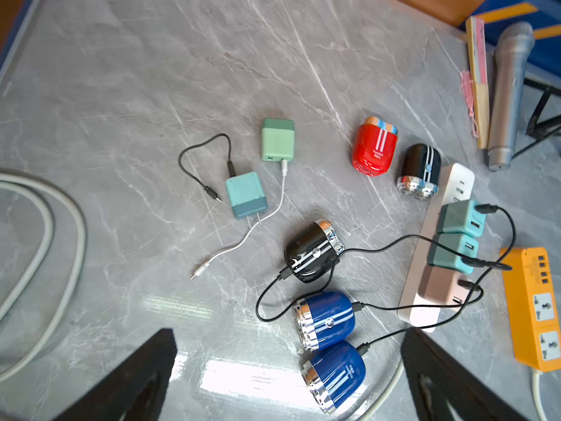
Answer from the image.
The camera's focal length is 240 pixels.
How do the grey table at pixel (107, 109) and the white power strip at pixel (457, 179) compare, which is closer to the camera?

Should be the grey table.

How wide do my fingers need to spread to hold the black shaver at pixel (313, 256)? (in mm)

I'd say 66 millimetres.

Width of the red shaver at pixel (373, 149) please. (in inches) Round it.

It measures about 2 inches.

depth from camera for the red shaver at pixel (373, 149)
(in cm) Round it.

That's 31 centimetres.

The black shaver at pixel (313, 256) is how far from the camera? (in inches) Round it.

The depth is 11 inches.

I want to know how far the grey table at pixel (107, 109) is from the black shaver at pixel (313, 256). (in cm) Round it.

That's roughly 30 centimetres.

